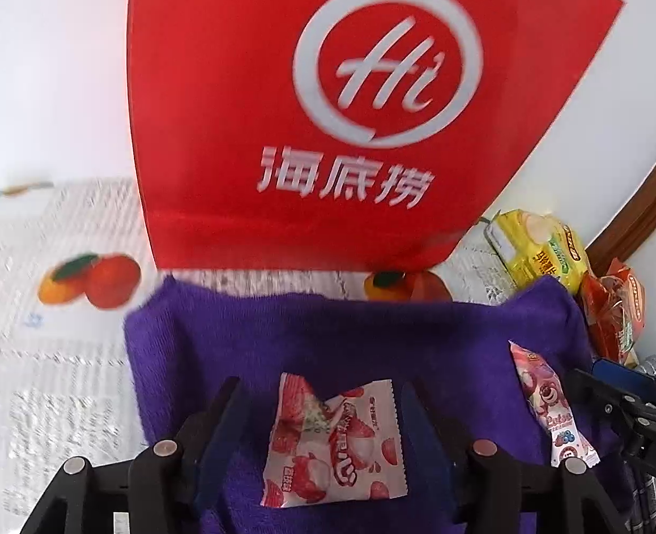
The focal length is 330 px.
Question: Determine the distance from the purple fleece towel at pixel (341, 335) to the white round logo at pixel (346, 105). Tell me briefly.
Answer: Roughly 12.1 centimetres in a straight line.

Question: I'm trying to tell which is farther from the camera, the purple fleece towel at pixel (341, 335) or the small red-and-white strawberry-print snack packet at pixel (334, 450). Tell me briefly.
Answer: Looks like the purple fleece towel.

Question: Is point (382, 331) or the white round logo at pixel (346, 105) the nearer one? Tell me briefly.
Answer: Going with the white round logo at pixel (346, 105).

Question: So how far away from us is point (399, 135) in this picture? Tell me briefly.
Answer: The depth is 15.0 centimetres.

